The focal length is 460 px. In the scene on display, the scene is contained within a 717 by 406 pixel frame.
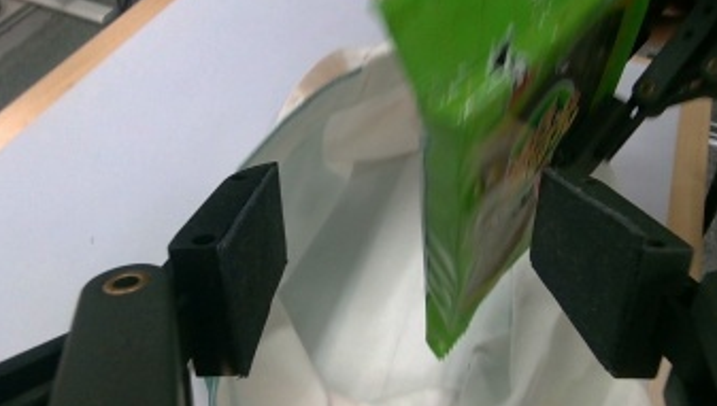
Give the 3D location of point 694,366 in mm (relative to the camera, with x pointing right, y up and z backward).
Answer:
(49, -24, -64)

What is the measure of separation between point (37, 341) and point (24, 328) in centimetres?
1.4

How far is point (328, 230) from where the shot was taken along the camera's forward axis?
326mm

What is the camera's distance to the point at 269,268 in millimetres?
100

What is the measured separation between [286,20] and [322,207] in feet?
0.81

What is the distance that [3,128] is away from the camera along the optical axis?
41.6 centimetres

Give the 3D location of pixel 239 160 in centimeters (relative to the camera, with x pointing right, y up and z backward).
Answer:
(-9.4, 3.4, -37.2)

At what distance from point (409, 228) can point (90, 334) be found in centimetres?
27.4

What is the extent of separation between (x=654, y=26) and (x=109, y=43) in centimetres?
48.1

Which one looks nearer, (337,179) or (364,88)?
(364,88)

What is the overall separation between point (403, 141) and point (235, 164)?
13.3 centimetres

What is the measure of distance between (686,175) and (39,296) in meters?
0.48

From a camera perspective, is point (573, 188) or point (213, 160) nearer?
point (573, 188)

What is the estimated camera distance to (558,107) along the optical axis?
5.86 inches

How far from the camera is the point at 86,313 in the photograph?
0.07 m

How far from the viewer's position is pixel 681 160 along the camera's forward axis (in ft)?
1.19

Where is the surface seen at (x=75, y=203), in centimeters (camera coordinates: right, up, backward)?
(-21.2, 0.0, -35.4)

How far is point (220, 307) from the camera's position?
0.258 ft

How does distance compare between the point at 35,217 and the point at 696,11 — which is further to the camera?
the point at 35,217

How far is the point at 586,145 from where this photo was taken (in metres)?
0.18

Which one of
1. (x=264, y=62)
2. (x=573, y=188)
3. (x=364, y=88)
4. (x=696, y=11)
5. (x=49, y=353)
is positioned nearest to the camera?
(x=49, y=353)

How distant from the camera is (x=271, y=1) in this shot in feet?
1.60

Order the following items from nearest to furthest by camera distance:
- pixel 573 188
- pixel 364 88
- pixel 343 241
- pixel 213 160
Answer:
pixel 573 188
pixel 364 88
pixel 343 241
pixel 213 160
